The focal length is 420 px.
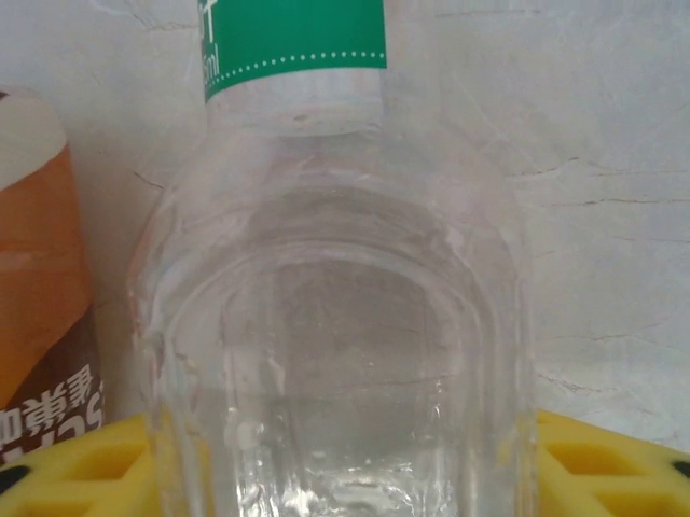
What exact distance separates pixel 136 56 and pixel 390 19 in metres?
0.065

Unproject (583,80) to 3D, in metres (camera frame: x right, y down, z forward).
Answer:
(0.059, -0.044, 0.102)

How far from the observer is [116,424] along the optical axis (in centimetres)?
7.6

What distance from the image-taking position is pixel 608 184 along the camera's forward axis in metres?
0.104

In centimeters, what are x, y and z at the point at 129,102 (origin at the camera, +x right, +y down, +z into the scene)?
(-5.4, -4.0, 10.8)

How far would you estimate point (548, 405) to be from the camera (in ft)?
0.361

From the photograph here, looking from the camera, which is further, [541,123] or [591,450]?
[541,123]

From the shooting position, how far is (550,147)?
10.4 centimetres

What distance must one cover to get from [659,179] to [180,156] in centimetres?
12.0

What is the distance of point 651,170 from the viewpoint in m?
0.103

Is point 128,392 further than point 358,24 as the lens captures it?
Yes

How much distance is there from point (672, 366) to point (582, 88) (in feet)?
0.243

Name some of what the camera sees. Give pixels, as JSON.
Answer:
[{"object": "clear bottle", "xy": [340, 324]}]

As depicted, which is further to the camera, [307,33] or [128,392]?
[128,392]

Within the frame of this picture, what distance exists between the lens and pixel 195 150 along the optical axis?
0.354 ft

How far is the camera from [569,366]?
109mm

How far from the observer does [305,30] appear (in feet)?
0.199
